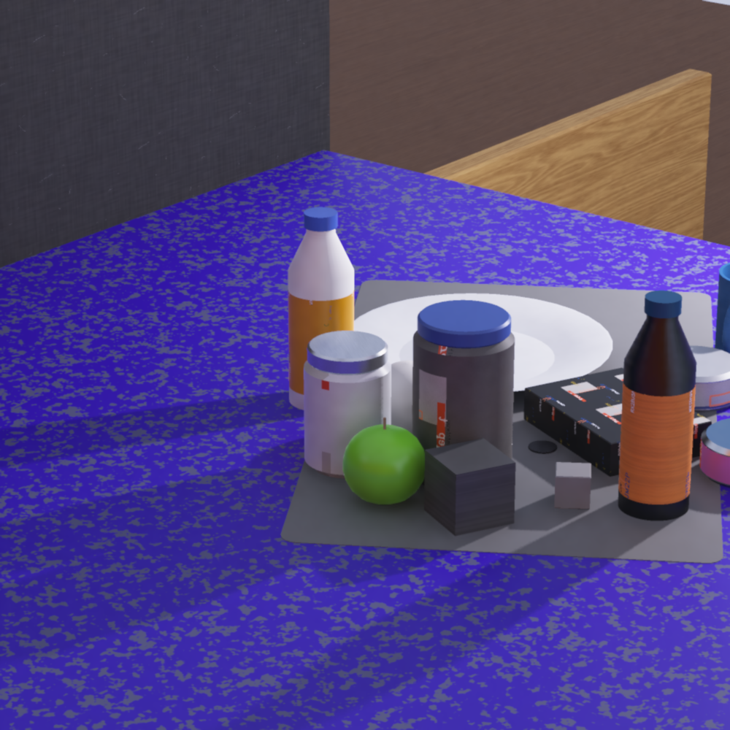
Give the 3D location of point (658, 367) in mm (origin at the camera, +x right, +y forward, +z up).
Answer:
(236, 2037, -2)

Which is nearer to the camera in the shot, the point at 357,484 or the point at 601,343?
the point at 357,484

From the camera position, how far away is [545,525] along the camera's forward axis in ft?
6.816

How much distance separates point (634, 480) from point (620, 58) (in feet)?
15.657

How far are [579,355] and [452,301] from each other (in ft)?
0.948

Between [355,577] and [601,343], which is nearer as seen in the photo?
[355,577]

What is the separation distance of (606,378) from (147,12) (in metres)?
0.752

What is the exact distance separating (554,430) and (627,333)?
0.906 feet

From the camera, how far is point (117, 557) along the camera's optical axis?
2.023 metres

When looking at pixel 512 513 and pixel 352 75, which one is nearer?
pixel 512 513

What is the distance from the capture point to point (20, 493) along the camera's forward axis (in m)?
2.134

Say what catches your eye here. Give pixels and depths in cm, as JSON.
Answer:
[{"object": "jar", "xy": [463, 375], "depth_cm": 208.4}, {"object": "bottle", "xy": [317, 293], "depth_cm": 225.3}]

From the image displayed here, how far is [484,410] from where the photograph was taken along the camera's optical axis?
6.887 feet

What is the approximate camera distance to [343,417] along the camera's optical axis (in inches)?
84.02

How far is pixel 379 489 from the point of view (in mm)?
2083

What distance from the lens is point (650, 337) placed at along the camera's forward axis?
2.041 meters

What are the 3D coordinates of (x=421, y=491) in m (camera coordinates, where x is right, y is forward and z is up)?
(0.048, 2.138, -0.107)

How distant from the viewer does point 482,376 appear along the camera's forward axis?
2086 millimetres
